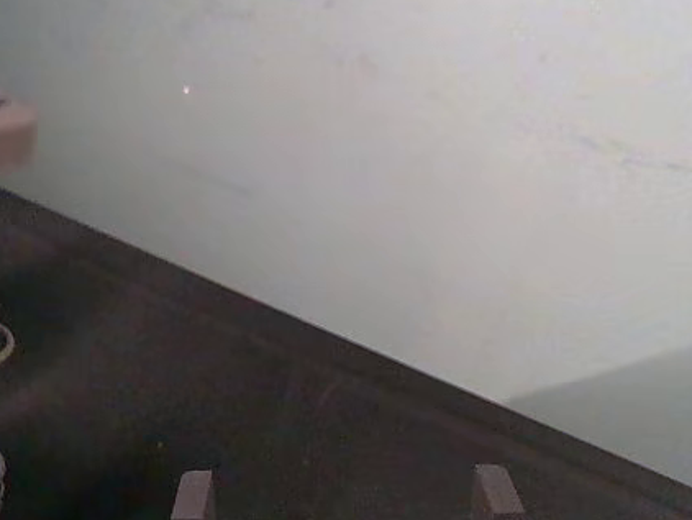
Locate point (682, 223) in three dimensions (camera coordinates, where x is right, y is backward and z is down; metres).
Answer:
(0.330, -0.657, -0.036)

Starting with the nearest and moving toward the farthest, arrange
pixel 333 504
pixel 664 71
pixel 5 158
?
1. pixel 5 158
2. pixel 333 504
3. pixel 664 71

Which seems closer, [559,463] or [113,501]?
[113,501]

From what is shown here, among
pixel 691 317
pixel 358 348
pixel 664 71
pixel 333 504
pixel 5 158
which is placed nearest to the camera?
pixel 5 158

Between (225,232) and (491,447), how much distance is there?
1.569 feet

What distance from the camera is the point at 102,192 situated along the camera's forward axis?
797 mm

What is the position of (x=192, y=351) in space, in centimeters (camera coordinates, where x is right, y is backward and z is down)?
(-9.1, -37.6, 5.4)

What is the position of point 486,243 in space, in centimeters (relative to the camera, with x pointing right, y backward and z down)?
(15.1, -71.3, -1.8)

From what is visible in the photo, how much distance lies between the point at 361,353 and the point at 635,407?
0.453 m

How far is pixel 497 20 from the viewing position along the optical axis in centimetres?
62.7

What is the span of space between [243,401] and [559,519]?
18.1 cm

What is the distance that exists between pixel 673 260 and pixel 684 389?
15.1 cm

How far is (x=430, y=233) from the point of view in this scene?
0.723 meters

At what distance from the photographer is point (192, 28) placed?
69.5 centimetres

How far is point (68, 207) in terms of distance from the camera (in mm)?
815

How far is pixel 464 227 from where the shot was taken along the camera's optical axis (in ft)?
2.332

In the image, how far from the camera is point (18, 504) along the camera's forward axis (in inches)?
10.08

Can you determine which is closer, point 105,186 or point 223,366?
point 223,366

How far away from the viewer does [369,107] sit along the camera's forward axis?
0.686 meters

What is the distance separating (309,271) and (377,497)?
46.5cm

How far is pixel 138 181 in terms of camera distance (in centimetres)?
78.0

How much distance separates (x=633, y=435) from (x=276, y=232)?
1.541ft
